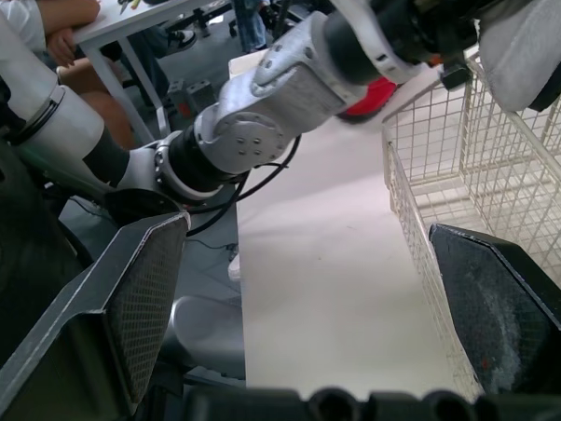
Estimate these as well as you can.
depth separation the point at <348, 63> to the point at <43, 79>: 4.7 centimetres
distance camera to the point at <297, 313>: 30.3 centimetres
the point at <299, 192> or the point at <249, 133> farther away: The point at <299, 192>
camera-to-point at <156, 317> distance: 7.8 centimetres
